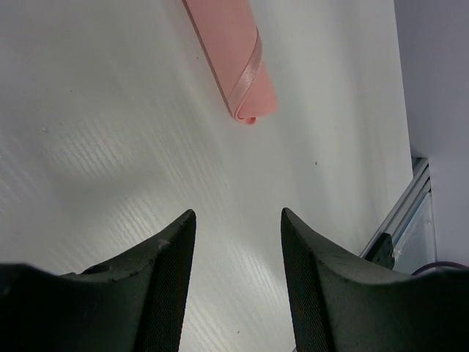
the pink cloth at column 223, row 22 forward distance from tips along the tool axis (metres) = 0.11
